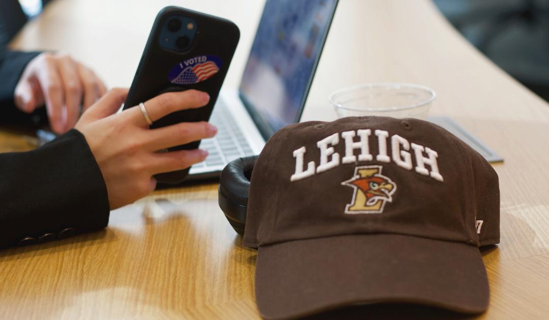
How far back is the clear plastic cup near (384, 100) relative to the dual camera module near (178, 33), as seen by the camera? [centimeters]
16.0 centimetres

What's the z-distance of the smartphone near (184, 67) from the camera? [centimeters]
72.4 centimetres

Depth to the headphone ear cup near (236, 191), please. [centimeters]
65.8 centimetres

